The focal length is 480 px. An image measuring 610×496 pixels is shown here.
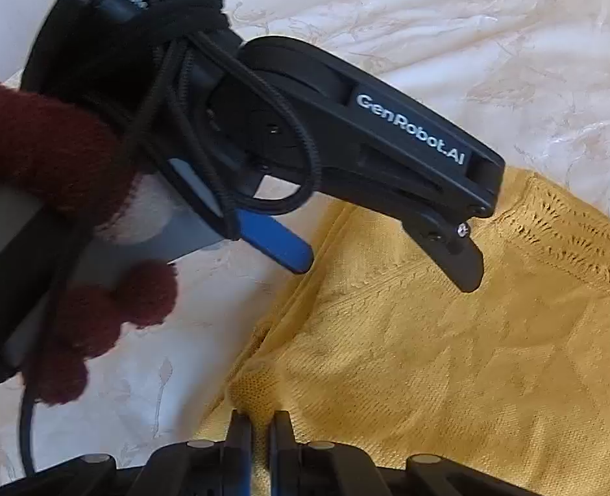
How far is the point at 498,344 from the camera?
211 millimetres

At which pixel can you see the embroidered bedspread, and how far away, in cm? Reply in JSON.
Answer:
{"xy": [579, 47], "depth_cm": 39.7}

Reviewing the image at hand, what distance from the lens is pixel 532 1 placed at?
0.471 meters

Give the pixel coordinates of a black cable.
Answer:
(28,424)

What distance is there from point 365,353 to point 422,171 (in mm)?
105

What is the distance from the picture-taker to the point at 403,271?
237mm

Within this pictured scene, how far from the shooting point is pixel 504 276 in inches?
9.42

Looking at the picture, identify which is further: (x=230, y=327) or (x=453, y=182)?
(x=230, y=327)

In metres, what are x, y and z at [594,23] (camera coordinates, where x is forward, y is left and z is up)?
(0.432, -0.328, 0.262)

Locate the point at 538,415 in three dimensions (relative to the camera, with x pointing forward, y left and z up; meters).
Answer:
(0.180, -0.101, -0.068)

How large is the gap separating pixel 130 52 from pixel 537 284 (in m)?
0.213

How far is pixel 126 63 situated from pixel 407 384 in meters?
0.168

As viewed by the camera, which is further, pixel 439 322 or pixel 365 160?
pixel 439 322

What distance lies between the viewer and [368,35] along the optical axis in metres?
0.450

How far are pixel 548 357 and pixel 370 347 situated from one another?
0.280 ft

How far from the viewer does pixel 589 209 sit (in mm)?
247

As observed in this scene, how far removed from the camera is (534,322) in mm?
215

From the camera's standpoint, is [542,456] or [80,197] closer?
[80,197]

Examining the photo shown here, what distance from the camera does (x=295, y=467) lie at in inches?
3.83

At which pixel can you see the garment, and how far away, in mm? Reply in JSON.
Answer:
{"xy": [481, 353], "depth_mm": 210}
